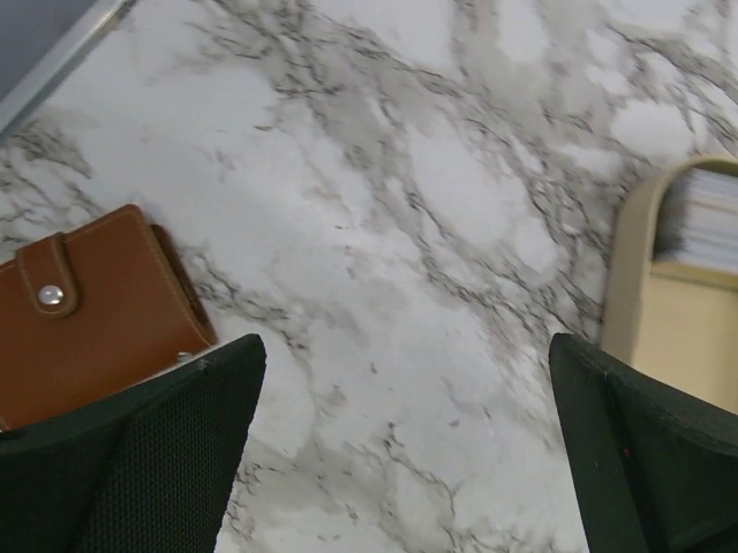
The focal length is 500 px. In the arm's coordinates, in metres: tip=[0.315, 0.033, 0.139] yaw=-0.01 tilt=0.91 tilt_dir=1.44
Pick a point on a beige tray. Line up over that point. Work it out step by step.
Beige tray: at (702, 327)
Spot straight below the gripper: (379, 323)
Gap right in the picture ≈ 0.194 m
Gap up in the picture ≈ -0.004 m
Picture right, in the arm's axes = (cos(yaw), sin(yaw)) = (cos(-0.01), sin(-0.01)) = (1.000, -0.010)
Picture up, in the arm's axes = (-sin(yaw), cos(yaw)) = (0.010, 1.000)
Move = gap right × picture right + gap up × picture up = 0.194 × (1.000, -0.010) + (-0.004) × (0.010, 1.000) = (0.194, -0.006) m
Target = tip + move = (0.315, 0.033) + (0.194, -0.006) = (0.509, 0.027) m
Distance to move = √(0.194² + (-0.006)²) = 0.194 m
Lined up before the move (within 0.02 m)? 0.194 ≥ 0.02, so no
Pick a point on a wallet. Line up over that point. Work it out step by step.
Wallet: at (82, 317)
Spot straight below the gripper: (379, 323)
Gap right in the picture ≈ -0.145 m
Gap up in the picture ≈ 0.004 m
Picture right, in the arm's axes = (cos(yaw), sin(yaw)) = (cos(-0.01), sin(-0.01)) = (1.000, -0.010)
Picture up, in the arm's axes = (-sin(yaw), cos(yaw)) = (0.010, 1.000)
Move = gap right × picture right + gap up × picture up = -0.145 × (1.000, -0.010) + 0.004 × (0.010, 1.000) = (-0.145, 0.005) m
Target = tip + move = (0.315, 0.033) + (-0.145, 0.005) = (0.170, 0.038) m
Distance to move = √((-0.145)² + 0.005²) = 0.145 m
Lined up before the move (within 0.02 m)? 0.145 ≥ 0.02, so no
